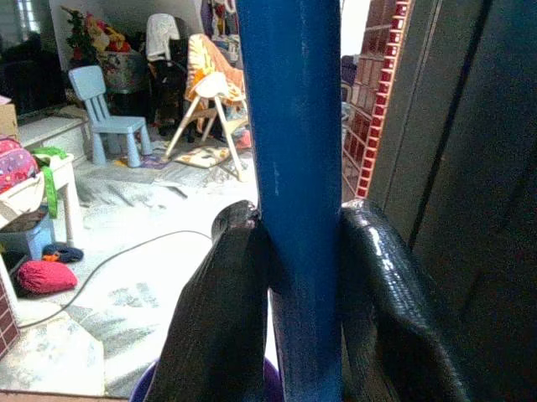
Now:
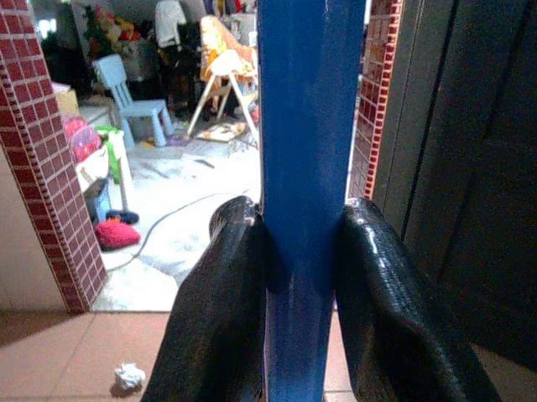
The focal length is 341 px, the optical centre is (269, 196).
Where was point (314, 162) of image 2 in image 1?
moved
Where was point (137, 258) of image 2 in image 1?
[65, 310]
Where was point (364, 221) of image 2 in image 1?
on the gripper
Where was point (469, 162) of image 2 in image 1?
[475, 255]
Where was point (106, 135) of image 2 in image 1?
[47, 159]
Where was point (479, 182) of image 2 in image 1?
[487, 282]
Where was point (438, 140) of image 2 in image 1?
[436, 221]
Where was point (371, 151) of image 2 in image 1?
hidden
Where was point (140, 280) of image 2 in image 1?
[60, 343]
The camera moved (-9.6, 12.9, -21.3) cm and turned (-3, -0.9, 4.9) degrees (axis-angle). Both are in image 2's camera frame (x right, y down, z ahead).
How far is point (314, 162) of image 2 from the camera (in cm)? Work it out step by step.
Match in image 1: it moved, so can't triangulate
Depth by eye ≈ 7.2 cm
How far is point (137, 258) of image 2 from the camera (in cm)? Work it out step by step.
Match in image 1: (65, 310)
Lens distortion: small
Without the rotation = (65, 310) rotated by (3, 0.9, -4.9) degrees = (85, 306)
Parallax in x = 85 - 137 = -52 px
Pixels from centre = 85 - 269 = -184 px
Depth = (focal length × move right - pixels from centre × move ahead) / parallax = (341 × (-9.6) - (-184) × (-21.3)) / (-52) = (-3273.6 - 3919.2) / (-52) = -7192.8 / (-52) = 138.3 cm
